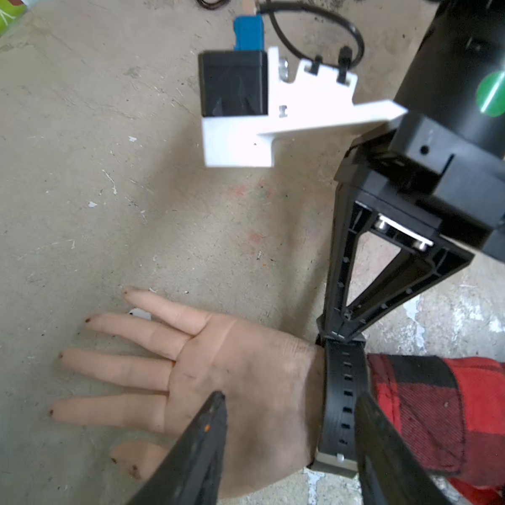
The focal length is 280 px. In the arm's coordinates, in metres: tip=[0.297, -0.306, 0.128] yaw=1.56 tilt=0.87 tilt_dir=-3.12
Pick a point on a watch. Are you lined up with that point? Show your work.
Watch: pixel (345, 392)
Where the gripper would land if lowered straight down: (298, 396)
Error right in the picture ≈ 0.024 m
Error up in the picture ≈ 0.002 m
Picture right, in the arm's axes = (cos(yaw), sin(yaw)) = (cos(1.56), sin(1.56)) = (0.011, 1.000)
Picture up, in the arm's axes = (-sin(yaw), cos(yaw)) = (-1.000, 0.011)
Move = error right · picture right + error up · picture up = 0.024 · (0.011, 1.000) + 0.002 · (-1.000, 0.011) = (-0.002, 0.024) m
Target = tip + move = (0.297, -0.306) + (-0.002, 0.024) = (0.295, -0.282) m
Length of the move = √((-0.002)² + 0.024²) = 0.024 m
Lined up (within 0.02 m)? 0.024 ≥ 0.02, so no
